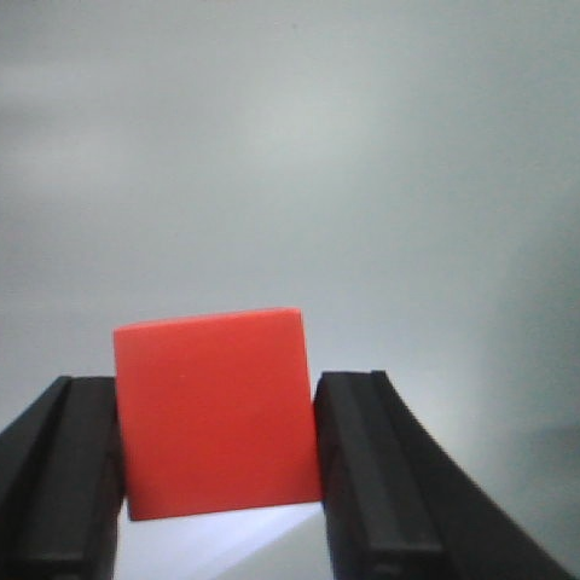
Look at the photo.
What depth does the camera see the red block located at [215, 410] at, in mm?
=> 109 mm
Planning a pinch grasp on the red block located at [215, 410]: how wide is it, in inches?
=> 1.4 in
